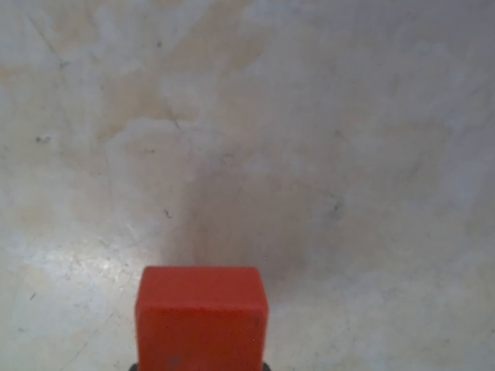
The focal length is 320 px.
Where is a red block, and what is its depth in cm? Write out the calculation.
Position in the image: (202, 311)
Edges: (139, 360), (261, 360)
Apparent size = 261 - 139 = 122 px
Actual size ≈ 2.8 cm
Depth = focal length · actual size / apparent size = 320 · 2.8 / 122 = 7.3 cm
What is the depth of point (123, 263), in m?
0.10
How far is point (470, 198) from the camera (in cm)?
9.4
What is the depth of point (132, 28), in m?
0.08
